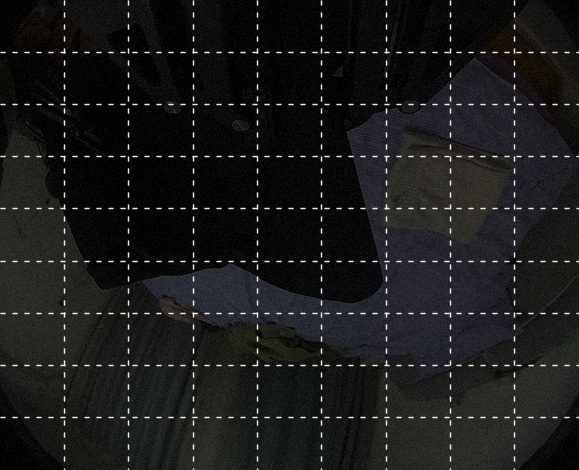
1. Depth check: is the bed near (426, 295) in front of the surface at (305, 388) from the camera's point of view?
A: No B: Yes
B: Yes
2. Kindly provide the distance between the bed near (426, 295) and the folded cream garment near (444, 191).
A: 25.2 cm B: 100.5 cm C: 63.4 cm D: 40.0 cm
D: 40.0 cm
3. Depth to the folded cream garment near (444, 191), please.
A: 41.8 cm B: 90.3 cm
A: 41.8 cm
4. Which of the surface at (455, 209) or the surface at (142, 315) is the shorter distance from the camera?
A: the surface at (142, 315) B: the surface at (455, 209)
B: the surface at (455, 209)
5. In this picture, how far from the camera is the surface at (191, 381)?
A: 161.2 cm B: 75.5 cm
A: 161.2 cm
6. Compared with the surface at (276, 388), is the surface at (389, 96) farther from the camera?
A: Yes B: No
B: No
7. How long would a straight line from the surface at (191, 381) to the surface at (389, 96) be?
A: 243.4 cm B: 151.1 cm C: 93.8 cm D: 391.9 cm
A: 243.4 cm
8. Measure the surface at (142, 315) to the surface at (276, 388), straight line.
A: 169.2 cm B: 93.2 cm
A: 169.2 cm
